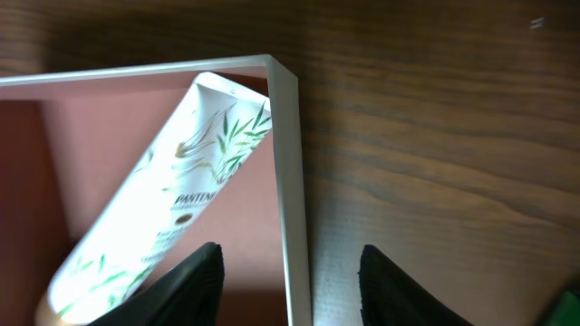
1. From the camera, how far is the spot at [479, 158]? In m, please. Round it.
0.18
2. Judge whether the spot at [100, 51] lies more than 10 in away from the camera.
no
